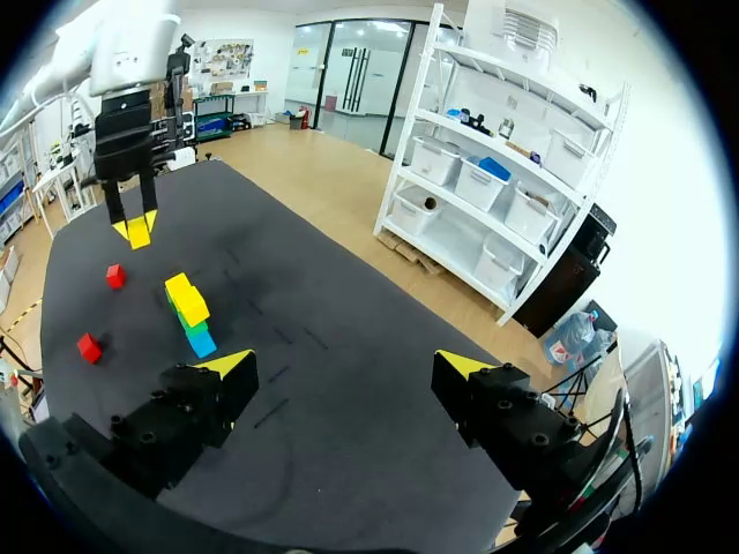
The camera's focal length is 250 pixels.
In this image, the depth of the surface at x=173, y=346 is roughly 264 millimetres.
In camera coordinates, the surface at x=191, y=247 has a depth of 405 millimetres.
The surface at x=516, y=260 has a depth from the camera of 1269 millimetres.
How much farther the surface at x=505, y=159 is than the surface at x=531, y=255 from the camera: 190 millimetres.
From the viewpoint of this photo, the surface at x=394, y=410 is 275 millimetres away.
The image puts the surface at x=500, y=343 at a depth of 1248 millimetres.
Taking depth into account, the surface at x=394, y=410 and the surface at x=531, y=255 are 1240 millimetres apart.
